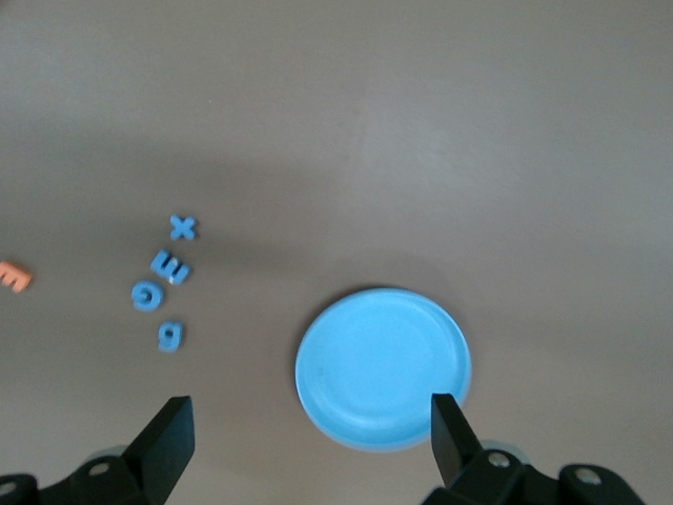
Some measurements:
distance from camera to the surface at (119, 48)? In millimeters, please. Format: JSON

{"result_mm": 397}

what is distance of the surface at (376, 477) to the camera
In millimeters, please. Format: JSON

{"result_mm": 518}

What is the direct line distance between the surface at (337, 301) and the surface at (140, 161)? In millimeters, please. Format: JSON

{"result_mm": 257}

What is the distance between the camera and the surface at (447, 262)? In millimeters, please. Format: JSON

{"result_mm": 458}

